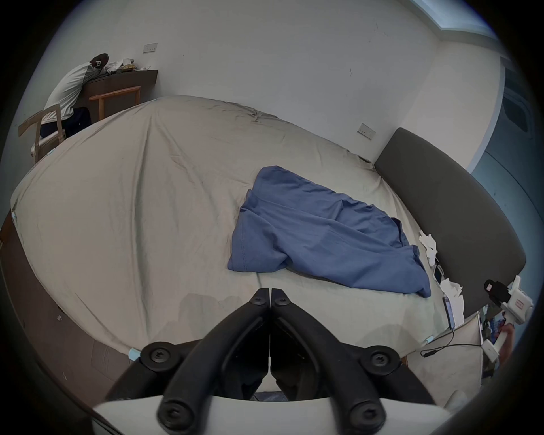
extra depth of the spot at pixel <253, 99> over the spot at pixel <355, 327> (inches)	33.6
the spot at pixel <368, 268> camera depth (inches)	13.0
the spot at pixel <267, 213> camera depth (inches)	13.8
lens-to-spot at pixel <366, 112> distance (inches)	41.2
